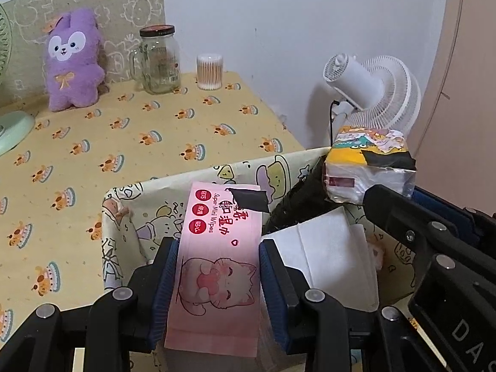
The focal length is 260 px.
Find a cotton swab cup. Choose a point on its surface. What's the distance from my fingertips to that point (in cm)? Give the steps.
Where the fingertips would meet: pixel (215, 245), depth ≈ 13.1 cm
Cotton swab cup: pixel (210, 72), depth ≈ 52.2 cm
Forward = object depth - fingertip depth = 52.2 - 13.1 = 39.1 cm
Right of the fingertips ≈ -1.2 cm
Down from the fingertips ≈ -25.5 cm
Straight-line distance = sqrt(forward^2 + right^2 + down^2) = sqrt(39.1^2 + (-1.2)^2 + (-25.5)^2) = 46.7 cm
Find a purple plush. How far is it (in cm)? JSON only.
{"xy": [73, 63], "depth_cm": 43.7}
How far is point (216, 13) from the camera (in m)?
0.544
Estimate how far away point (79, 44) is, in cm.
43.3
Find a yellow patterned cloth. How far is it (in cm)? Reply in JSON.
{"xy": [43, 157], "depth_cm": 36.5}
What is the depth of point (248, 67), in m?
0.658
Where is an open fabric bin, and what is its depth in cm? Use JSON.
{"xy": [119, 216], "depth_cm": 16.7}
